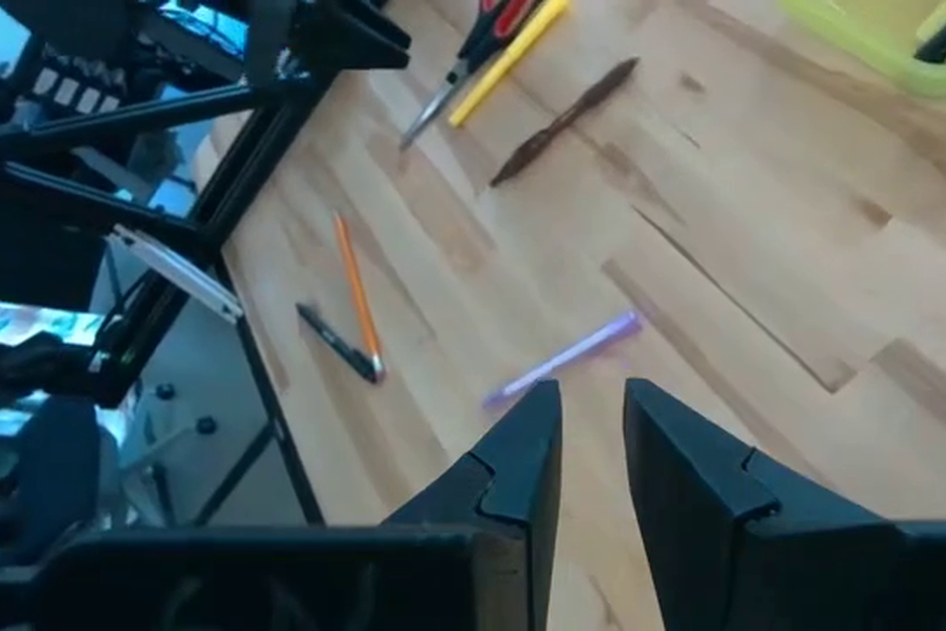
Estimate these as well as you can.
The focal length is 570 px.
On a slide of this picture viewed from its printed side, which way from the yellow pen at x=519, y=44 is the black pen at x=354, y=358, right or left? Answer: left
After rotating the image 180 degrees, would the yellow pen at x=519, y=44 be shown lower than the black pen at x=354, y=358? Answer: yes
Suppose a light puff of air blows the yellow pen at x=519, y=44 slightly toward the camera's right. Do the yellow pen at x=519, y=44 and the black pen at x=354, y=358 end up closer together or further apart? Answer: further apart
